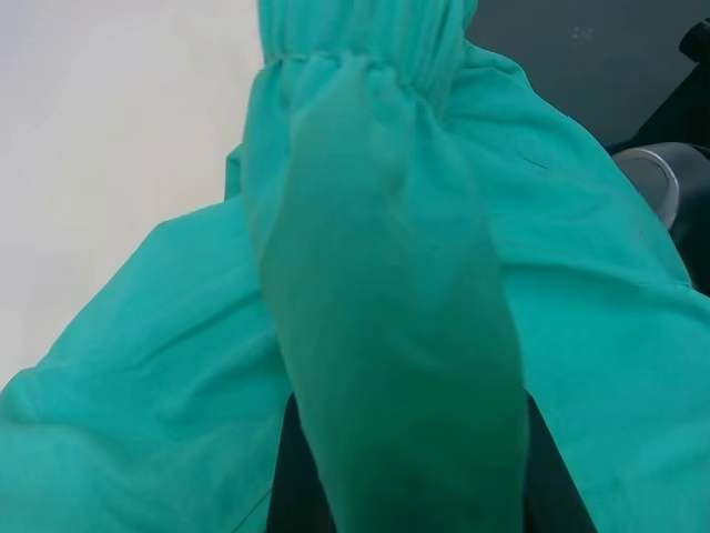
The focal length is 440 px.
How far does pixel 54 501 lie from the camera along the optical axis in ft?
0.393

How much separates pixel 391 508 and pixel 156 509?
0.255 feet

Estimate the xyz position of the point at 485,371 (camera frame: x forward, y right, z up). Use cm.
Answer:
(9.2, 2.7, -2.2)

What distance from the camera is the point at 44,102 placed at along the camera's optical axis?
0.909 ft

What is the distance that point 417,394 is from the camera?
86 mm

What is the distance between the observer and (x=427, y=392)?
0.284ft

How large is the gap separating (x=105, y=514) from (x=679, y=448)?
15.6 cm

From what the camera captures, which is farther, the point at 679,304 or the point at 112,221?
the point at 112,221

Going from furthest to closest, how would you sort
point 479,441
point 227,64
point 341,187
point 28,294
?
point 227,64, point 28,294, point 341,187, point 479,441

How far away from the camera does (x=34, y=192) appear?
23.5 cm

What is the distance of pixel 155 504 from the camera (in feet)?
0.378

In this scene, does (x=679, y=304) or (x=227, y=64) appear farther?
(x=227, y=64)

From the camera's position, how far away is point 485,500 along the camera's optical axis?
0.070m

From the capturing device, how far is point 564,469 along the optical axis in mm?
72

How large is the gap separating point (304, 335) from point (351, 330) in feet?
0.036

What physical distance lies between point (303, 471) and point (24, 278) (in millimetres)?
207

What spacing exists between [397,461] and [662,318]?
3.82 inches

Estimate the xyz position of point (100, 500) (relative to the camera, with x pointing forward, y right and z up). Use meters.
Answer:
(0.118, -0.070, -0.063)

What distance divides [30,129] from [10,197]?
0.056m

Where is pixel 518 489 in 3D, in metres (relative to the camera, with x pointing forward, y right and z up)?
(0.070, 0.026, -0.036)

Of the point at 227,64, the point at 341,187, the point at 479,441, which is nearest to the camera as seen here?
the point at 479,441

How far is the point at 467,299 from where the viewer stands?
109mm

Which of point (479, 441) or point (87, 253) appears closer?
point (479, 441)
